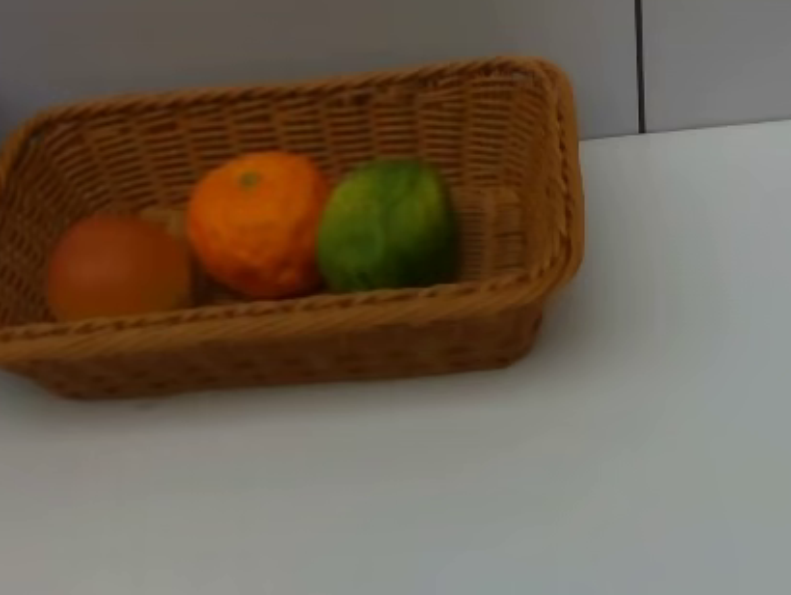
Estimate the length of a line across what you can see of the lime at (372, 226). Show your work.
Physical size: about 6.3 cm
Edge pixels: (321, 226), (458, 226)
Size in the image = 458 - 321 = 137 px
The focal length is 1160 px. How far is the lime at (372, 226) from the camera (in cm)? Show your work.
Distance from the camera = focal length * physical size / size in the image = 1160 * 6.3 / 137 = 53.3 cm
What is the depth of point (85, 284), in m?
0.523
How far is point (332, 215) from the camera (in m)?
0.529
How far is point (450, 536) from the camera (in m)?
0.482
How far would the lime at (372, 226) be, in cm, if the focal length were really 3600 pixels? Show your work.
Distance from the camera = focal length * physical size / size in the image = 3600 * 6.3 / 137 = 165.5 cm
